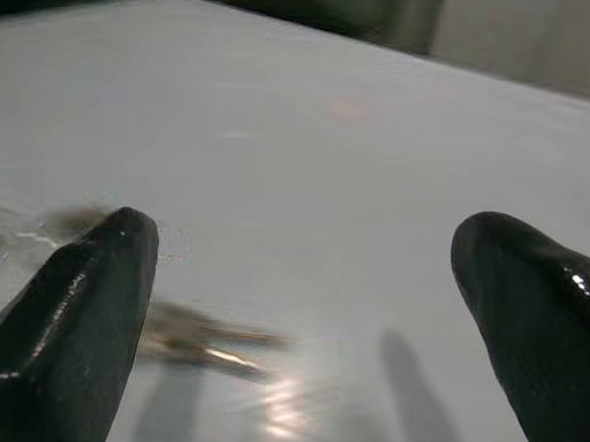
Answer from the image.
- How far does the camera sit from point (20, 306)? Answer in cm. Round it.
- 6 cm.
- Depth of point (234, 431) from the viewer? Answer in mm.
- 162 mm.
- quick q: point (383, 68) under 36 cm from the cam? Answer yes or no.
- No.
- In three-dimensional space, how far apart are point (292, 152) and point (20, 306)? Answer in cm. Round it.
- 31 cm.
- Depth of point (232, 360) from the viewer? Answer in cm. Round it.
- 18 cm.
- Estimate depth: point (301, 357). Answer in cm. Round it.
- 19 cm.
